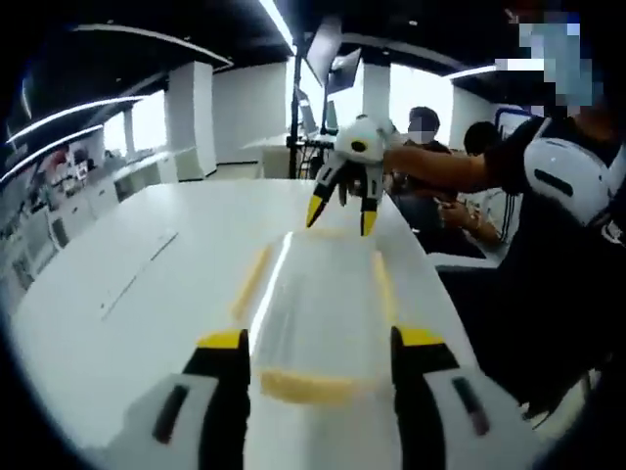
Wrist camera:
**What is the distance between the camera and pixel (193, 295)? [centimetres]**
27.2 cm

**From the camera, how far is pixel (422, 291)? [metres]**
0.293 m

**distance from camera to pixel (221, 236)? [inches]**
16.6 in

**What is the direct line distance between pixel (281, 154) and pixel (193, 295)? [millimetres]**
2499 mm

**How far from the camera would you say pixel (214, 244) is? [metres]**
0.397 m

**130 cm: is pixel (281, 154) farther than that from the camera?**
yes

